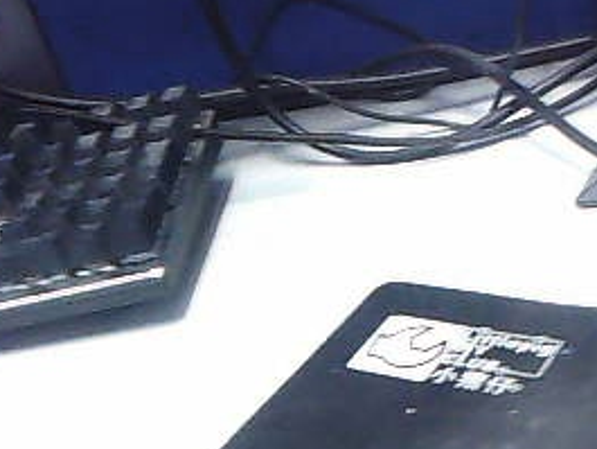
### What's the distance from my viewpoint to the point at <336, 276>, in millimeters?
430

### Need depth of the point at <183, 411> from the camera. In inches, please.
14.8

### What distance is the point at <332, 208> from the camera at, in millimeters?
485

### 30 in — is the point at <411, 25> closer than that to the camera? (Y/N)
Y.

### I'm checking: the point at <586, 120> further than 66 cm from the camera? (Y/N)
N.

